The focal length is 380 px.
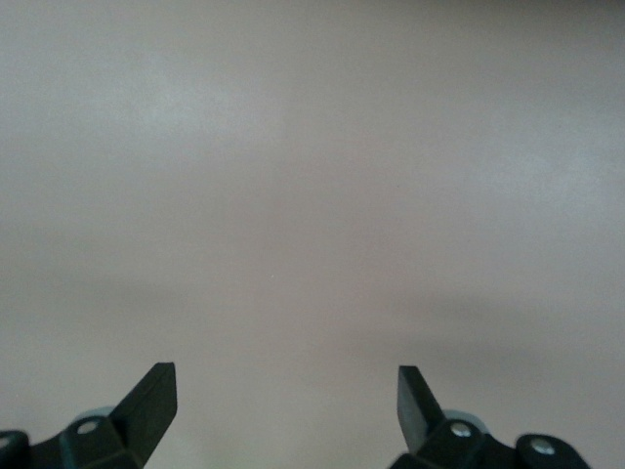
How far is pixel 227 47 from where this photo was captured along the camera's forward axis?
1.709 feet

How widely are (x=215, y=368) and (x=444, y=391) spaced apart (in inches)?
13.99

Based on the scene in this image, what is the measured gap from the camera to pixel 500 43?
50.3cm

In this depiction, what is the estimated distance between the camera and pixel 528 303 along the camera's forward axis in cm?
54.9

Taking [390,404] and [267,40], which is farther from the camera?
[390,404]

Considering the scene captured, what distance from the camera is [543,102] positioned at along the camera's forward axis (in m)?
0.511

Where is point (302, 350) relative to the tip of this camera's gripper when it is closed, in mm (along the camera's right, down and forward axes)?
(-9, 115, 413)

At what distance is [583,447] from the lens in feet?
1.877

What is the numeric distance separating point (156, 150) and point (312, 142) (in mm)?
225

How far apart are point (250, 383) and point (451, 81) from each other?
532 mm

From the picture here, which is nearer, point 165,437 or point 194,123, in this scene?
point 194,123

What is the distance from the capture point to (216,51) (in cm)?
52.2

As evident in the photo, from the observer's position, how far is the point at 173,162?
0.546 meters

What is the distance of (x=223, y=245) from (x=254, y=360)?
183 mm

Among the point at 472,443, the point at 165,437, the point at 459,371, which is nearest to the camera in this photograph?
the point at 472,443

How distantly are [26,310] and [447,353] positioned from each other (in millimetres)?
656

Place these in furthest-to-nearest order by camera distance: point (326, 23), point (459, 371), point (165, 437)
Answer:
point (165, 437)
point (459, 371)
point (326, 23)

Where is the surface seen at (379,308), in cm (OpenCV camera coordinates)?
(9.6, 10.7, 56.1)

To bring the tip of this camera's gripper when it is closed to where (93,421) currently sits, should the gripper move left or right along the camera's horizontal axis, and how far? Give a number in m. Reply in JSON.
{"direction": "left", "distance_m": 0.054}

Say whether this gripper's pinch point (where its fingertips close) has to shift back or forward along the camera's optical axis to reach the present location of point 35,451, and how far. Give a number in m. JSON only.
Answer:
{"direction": "back", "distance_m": 0.063}

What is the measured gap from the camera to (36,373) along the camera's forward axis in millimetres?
603

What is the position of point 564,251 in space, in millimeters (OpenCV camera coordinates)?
(358, 22, 536)

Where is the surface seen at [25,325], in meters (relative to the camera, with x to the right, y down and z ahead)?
(-0.458, 0.142, 0.592)

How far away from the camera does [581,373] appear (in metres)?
0.559

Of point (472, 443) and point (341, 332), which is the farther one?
point (341, 332)

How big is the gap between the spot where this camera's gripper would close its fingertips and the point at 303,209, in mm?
395

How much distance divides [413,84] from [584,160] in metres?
0.260
